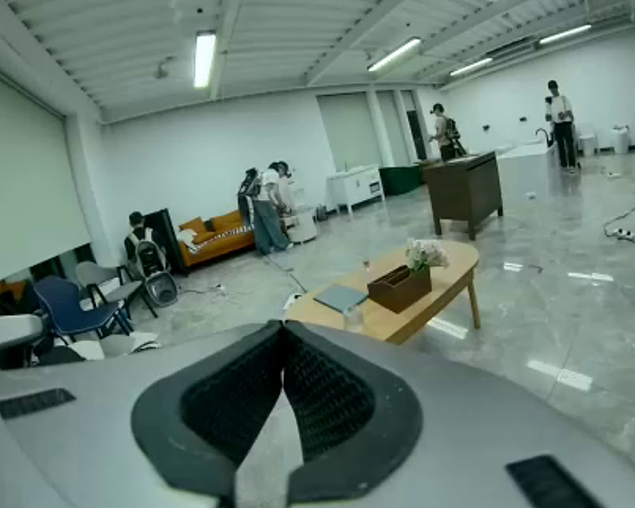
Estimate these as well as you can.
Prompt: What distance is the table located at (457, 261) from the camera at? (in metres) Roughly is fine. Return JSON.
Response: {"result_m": 1.1}

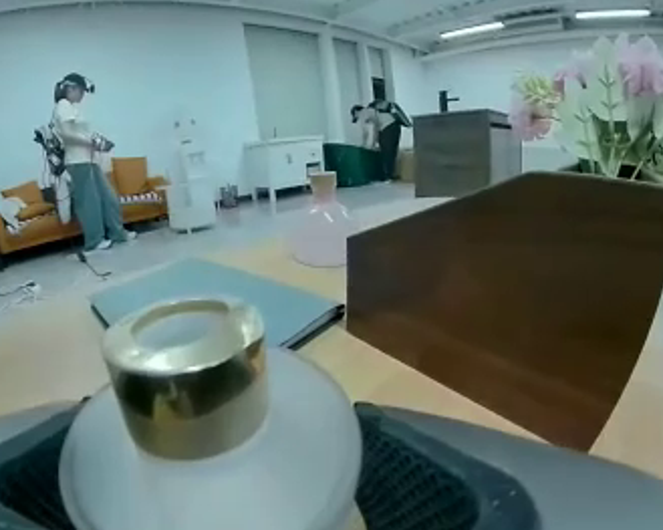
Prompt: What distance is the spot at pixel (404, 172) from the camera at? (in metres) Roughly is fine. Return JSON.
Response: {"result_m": 5.1}

